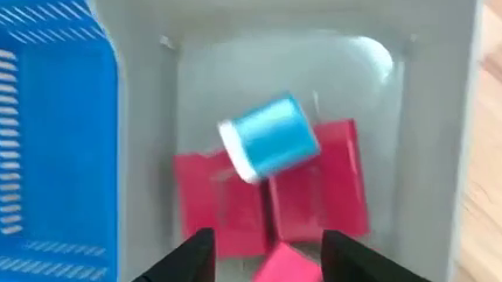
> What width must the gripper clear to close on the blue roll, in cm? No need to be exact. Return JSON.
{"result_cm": 4}
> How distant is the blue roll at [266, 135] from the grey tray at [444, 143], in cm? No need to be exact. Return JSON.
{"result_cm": 7}
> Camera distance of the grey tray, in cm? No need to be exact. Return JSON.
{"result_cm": 13}
